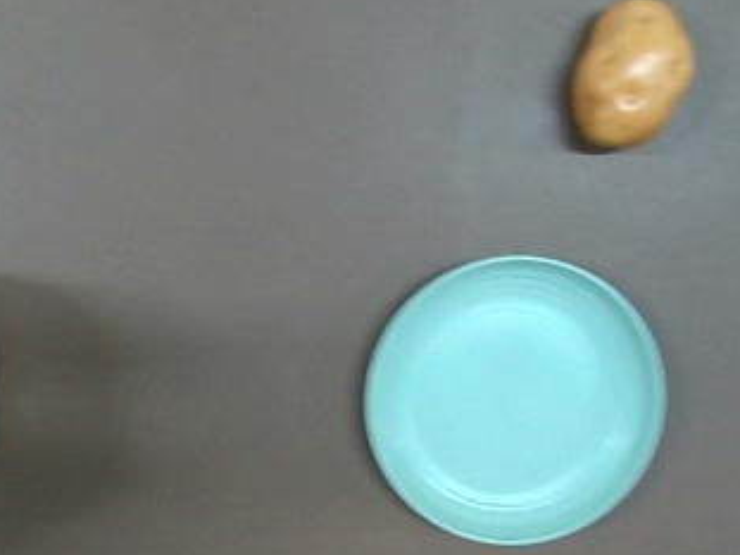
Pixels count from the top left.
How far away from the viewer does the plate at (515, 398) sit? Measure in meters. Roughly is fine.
Maybe 0.63 meters.
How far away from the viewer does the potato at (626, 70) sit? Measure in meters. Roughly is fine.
Maybe 0.55 meters.
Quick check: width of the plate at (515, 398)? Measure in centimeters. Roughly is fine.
It's about 20 centimeters across.
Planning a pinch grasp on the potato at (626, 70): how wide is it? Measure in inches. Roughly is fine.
3 inches or so.
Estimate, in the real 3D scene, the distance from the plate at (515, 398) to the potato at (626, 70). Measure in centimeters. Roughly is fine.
Around 22 centimeters, point to point.
